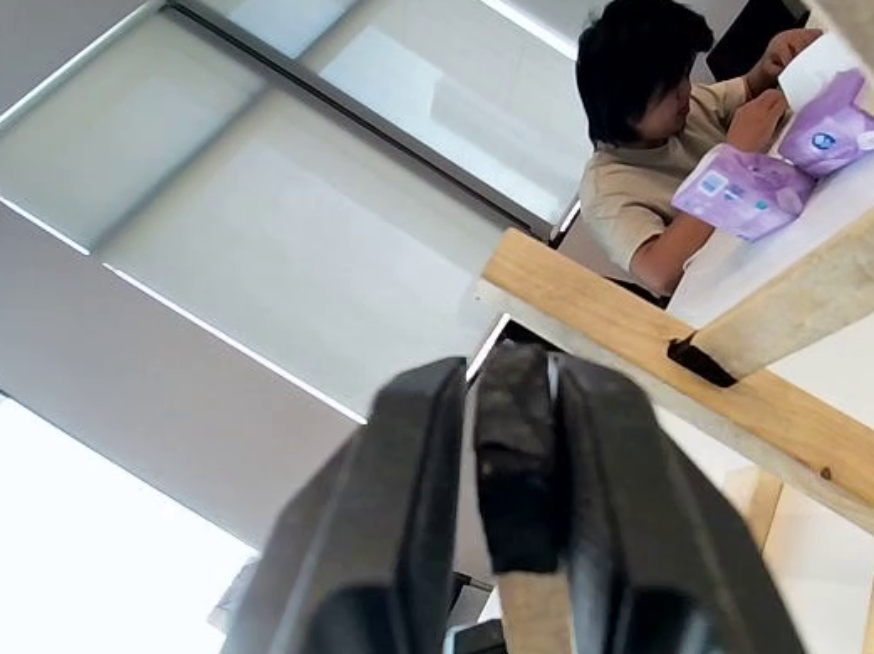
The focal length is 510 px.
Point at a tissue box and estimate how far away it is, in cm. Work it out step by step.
Position in the image: (749, 195)
Edge pixels: (697, 168), (797, 216)
Size in the image = sqrt((797 - 697)**2 + (216 - 168)**2) = 111 px
Real size ~ 12.4 cm
Distance = focal length * real size / size in the image = 510 * 12.4 / 111 = 57.0 cm
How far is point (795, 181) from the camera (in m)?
0.579
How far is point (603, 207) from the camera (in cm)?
101.5
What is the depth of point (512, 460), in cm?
7.6
